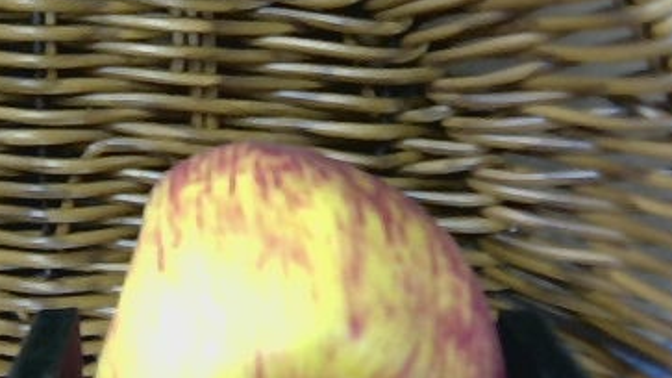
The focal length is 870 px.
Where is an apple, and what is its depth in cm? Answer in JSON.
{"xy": [300, 358], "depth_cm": 10.9}
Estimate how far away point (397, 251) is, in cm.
11.9
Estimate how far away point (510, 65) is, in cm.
16.5
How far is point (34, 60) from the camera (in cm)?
17.4
